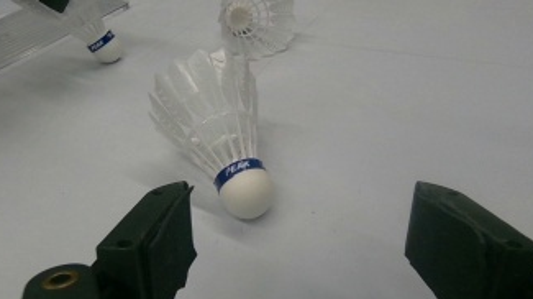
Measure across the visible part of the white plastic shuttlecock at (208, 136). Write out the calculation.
True size: about 6.8 cm
Edge pixels: (195, 55), (218, 191)
Apparent size = sqrt((218 - 195)^2 + (191 - 55)^2) = 138 px
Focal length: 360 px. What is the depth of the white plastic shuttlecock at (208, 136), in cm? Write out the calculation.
Depth = focal length * true size / apparent size = 360 * 6.8 / 138 = 17.7 cm
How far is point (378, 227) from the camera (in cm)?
16.4
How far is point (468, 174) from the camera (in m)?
0.180
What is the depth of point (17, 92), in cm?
30.2
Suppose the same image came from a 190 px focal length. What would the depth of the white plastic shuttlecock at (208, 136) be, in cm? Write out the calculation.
Depth = focal length * true size / apparent size = 190 * 6.8 / 138 = 9.4 cm
